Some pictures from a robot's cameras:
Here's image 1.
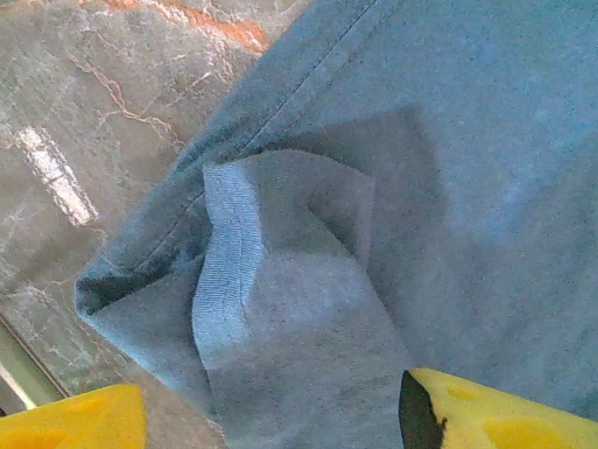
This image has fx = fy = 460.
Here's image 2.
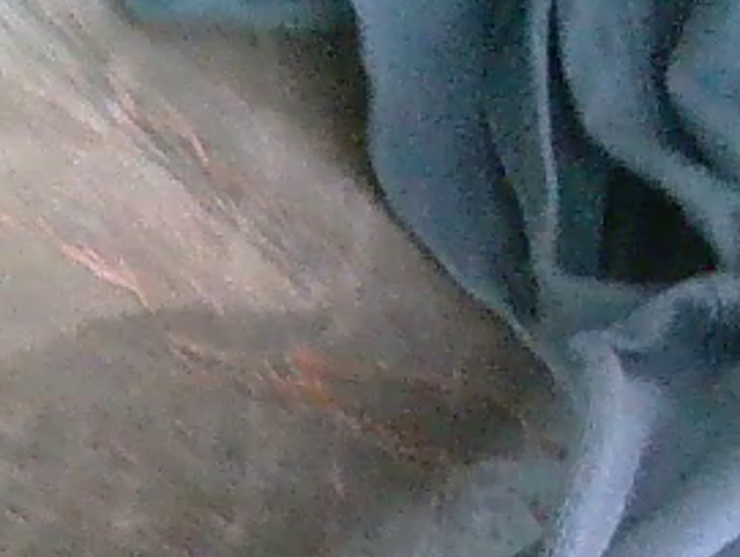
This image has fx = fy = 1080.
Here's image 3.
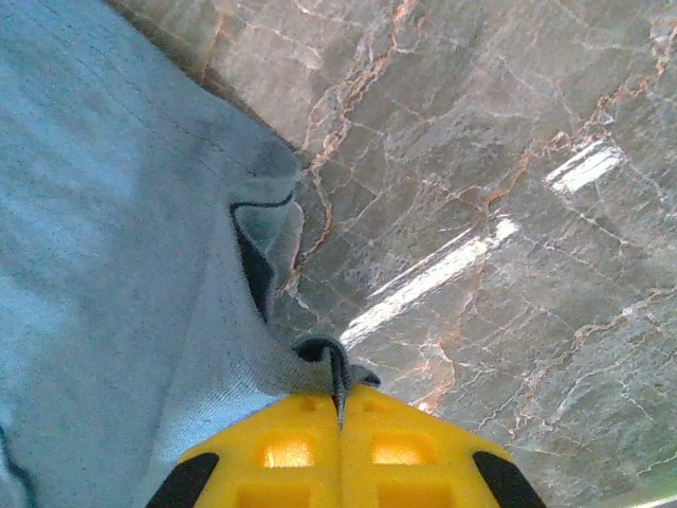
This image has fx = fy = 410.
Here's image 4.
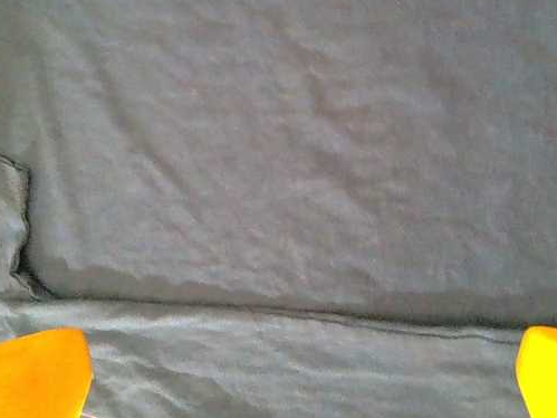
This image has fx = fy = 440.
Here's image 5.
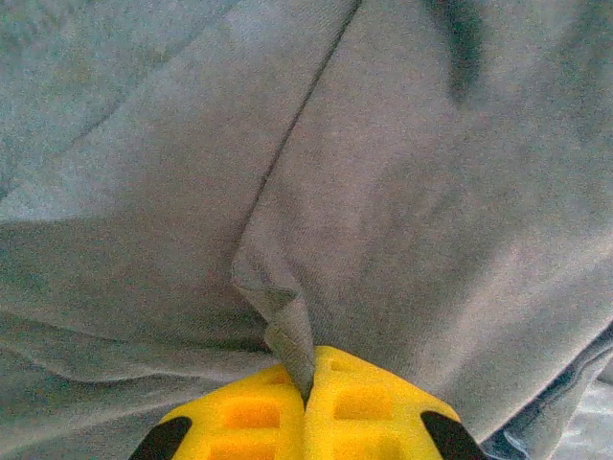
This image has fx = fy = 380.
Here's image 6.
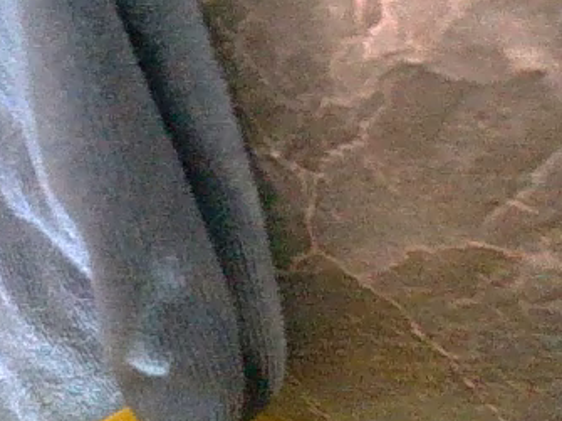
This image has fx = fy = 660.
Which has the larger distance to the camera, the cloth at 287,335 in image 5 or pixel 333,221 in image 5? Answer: pixel 333,221 in image 5
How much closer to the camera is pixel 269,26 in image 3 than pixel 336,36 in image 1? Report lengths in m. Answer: 0.04
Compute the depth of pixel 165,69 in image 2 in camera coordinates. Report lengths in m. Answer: 0.19
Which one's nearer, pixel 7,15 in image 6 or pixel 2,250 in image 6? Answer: pixel 7,15 in image 6
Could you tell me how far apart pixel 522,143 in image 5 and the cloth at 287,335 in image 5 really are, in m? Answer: 0.10
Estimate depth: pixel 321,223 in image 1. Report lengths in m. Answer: 0.14
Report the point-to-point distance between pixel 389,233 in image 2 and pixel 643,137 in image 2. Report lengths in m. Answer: 0.05
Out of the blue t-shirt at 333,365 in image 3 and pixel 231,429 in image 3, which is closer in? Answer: pixel 231,429 in image 3
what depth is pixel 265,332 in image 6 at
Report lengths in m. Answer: 0.07
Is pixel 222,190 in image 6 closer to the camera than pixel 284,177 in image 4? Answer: yes
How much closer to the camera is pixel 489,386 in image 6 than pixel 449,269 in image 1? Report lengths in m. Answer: 0.10
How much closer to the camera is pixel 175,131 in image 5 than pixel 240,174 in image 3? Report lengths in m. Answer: 0.02
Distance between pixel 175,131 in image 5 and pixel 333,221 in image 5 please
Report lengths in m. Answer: 0.05
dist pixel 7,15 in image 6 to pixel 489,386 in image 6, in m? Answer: 0.06
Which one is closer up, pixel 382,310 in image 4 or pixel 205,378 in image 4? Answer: pixel 382,310 in image 4
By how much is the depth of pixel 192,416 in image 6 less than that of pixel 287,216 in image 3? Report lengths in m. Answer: 0.05
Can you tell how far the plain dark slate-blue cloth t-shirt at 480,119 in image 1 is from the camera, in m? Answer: 0.15
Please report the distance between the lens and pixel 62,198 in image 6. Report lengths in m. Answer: 0.07
